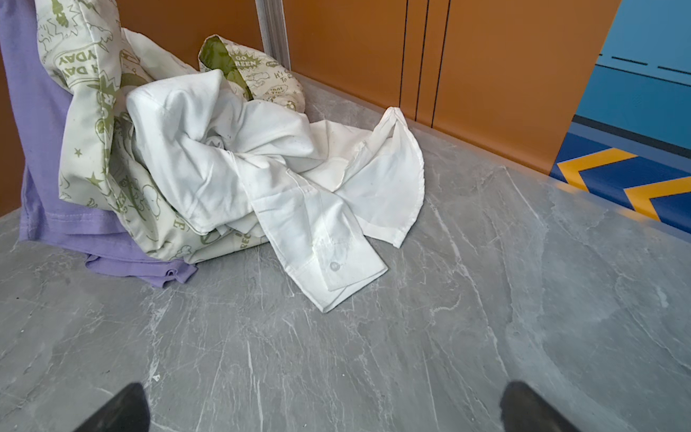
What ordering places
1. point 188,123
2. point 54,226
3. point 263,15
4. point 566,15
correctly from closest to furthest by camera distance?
point 188,123 < point 54,226 < point 566,15 < point 263,15

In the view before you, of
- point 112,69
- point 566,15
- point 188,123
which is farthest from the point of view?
point 566,15

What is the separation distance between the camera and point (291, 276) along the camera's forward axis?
0.402 meters

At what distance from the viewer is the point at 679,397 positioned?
33.0 centimetres

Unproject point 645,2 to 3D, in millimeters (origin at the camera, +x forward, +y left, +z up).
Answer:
(388, -319, 214)

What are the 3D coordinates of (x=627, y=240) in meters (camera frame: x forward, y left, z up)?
(0.447, -0.334, -0.026)

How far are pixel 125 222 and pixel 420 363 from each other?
0.310 meters

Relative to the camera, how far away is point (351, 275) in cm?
41.2

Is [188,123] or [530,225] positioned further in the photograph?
[530,225]

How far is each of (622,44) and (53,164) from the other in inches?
24.36

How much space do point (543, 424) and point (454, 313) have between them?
317 millimetres

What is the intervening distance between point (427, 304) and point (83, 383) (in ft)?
1.164

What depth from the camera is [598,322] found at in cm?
37.7

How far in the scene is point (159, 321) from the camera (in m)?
0.387

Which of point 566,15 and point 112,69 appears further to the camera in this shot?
point 566,15

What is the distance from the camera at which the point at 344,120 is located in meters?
0.652

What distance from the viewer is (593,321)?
379 mm

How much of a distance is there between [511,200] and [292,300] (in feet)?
1.050

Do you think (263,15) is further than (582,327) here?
Yes

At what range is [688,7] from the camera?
14.56 inches

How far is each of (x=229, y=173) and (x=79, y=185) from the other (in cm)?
13.3

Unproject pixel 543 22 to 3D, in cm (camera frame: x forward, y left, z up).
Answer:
(45.7, -25.0, 23.2)

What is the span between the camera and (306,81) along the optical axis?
77.5cm
